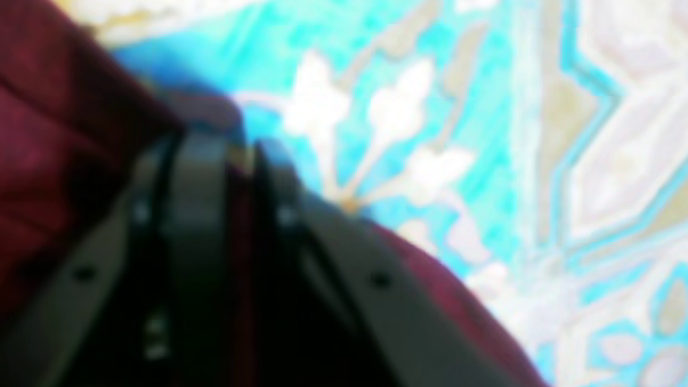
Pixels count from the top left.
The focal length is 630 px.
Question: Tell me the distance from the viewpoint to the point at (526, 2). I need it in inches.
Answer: 4.9 inches or so.

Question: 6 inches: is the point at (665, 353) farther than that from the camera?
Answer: Yep.

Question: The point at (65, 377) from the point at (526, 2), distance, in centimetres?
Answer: About 10.5 centimetres.

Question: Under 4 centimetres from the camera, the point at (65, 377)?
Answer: Nope.

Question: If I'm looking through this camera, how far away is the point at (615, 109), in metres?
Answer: Estimated at 0.145 metres.

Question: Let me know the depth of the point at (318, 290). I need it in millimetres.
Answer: That's 84 millimetres.

